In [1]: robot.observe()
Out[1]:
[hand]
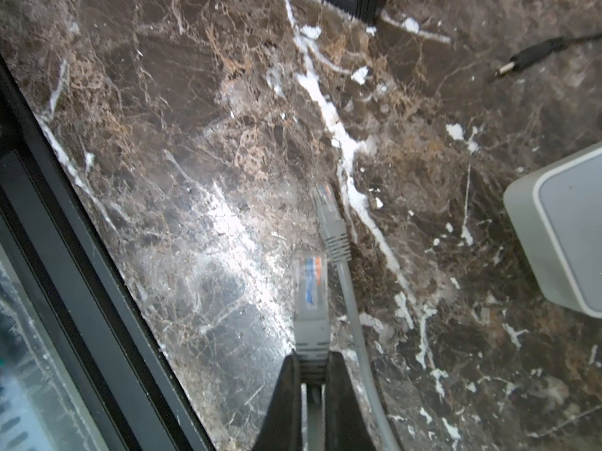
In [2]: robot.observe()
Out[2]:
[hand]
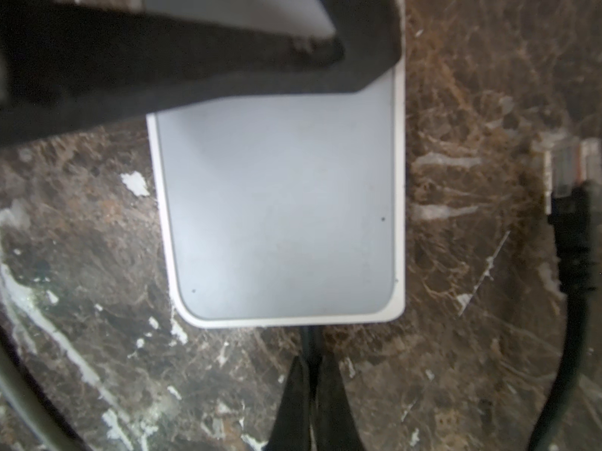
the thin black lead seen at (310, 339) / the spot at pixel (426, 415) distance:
60 millimeters.
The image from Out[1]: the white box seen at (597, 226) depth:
110 millimeters.
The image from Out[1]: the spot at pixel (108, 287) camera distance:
169 millimeters.
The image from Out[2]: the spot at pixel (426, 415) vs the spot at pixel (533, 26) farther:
The spot at pixel (426, 415).
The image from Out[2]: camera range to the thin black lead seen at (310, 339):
93 millimeters.
